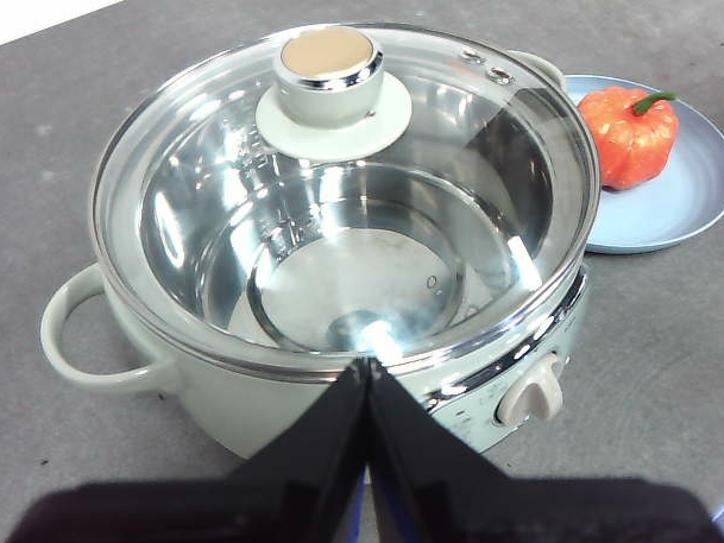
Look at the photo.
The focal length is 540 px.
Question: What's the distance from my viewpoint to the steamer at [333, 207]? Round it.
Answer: About 34 cm.

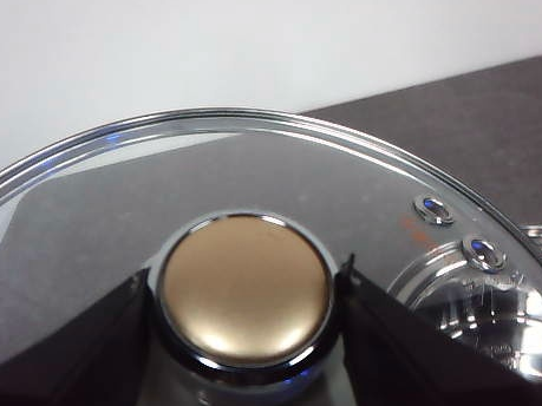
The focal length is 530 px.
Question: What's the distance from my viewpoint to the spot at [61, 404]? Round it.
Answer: About 8 cm.

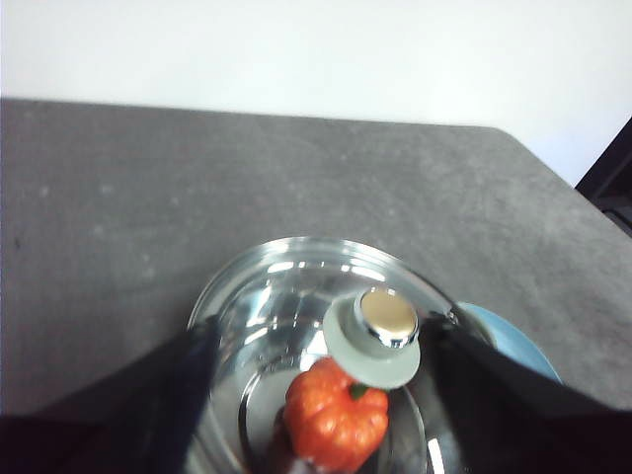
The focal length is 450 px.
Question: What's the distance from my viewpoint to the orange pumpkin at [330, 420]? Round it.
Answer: About 31 cm.

